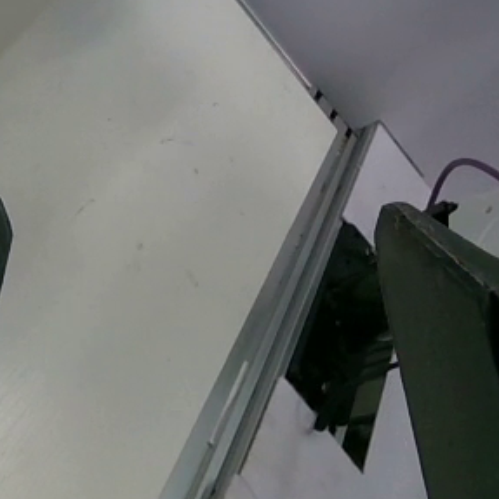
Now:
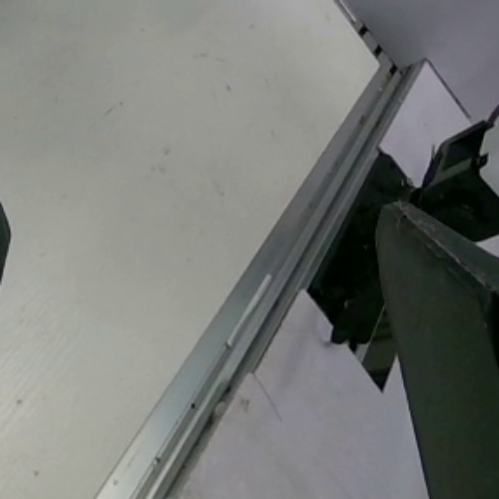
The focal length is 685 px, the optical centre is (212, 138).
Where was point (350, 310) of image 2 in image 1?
[328, 393]
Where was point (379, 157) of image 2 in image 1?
[343, 226]
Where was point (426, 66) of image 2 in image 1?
[380, 128]
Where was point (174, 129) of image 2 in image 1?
[146, 221]
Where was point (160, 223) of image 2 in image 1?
[138, 324]
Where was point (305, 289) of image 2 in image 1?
[283, 375]
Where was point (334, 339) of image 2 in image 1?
[316, 426]
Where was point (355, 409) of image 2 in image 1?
[340, 497]
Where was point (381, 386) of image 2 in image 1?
[362, 466]
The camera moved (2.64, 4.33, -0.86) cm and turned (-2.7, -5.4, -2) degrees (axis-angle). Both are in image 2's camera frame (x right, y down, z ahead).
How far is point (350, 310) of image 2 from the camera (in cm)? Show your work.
In image 1: (328, 393)
Lens distortion: small
Without the rotation = (328, 393) rotated by (2.7, 5.4, 2) degrees = (385, 367)
Parallax in y = 367 - 310 = 57 px
Pixels from centre = 367 - 138 = 229 px
Depth = (focal length * move down - pixels from centre * move ahead) / parallax = (685 * 4.33 - 229 * (-0.86)) / 57 = (2966.05 - (-196.94)) / 57 = 3162.99 / 57 = 55.5 cm
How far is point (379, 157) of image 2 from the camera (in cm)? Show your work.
In image 1: (343, 226)
Lens distortion: small
Without the rotation = (343, 226) rotated by (2.7, 5.4, 2) degrees = (408, 201)
Parallax in y = 201 - 157 = 44 px
Pixels from centre = 201 - 138 = 63 px
Depth = (focal length * move down - pixels from centre * move ahead) / parallax = (685 * 4.33 - 63 * (-0.86)) / 44 = (2966.05 - (-54.18)) / 44 = 3020.23 / 44 = 68.6 cm
